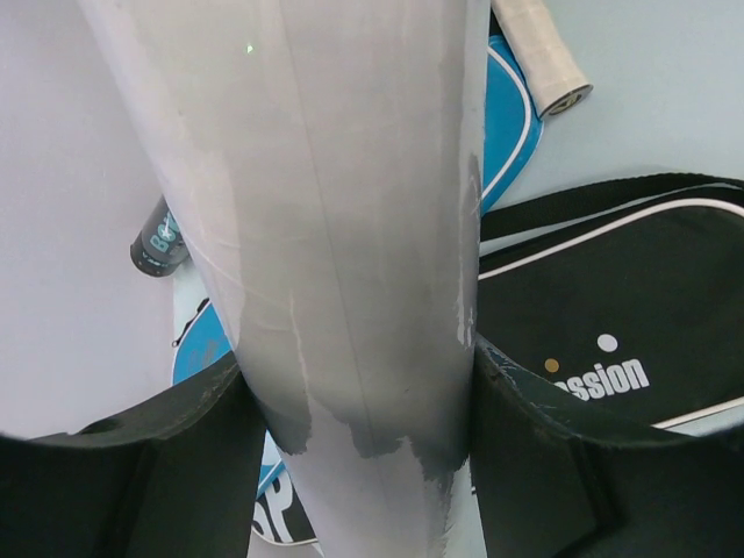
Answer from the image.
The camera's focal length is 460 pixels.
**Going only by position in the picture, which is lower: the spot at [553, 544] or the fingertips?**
The spot at [553, 544].

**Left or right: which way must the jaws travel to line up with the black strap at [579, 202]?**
Right.

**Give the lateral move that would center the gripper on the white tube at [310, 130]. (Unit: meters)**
0.007 m to the left.

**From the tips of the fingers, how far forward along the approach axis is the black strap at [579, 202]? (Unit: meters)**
Approx. 0.123 m.

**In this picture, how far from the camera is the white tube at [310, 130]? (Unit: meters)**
Approx. 0.063 m.

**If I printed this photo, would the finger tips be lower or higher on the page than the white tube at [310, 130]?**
Lower.

